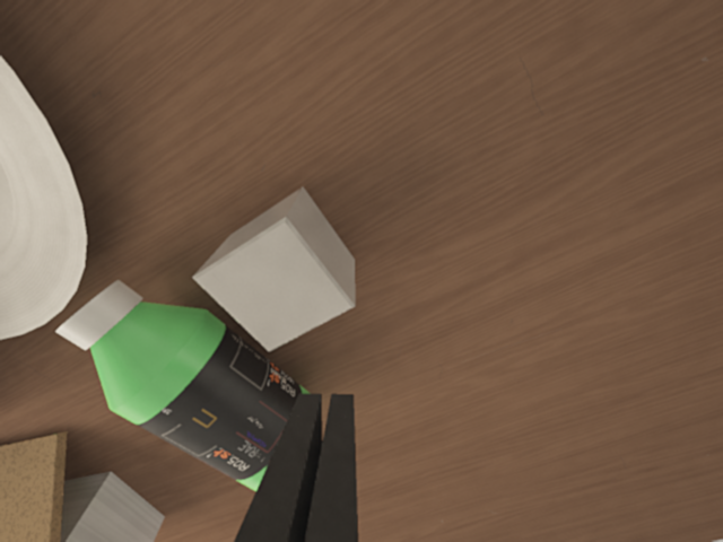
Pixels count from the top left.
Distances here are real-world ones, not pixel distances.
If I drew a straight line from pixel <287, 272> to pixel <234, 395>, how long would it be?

7.3 cm

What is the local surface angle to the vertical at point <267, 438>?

48°

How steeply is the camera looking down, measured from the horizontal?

61°

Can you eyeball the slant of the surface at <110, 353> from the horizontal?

35°

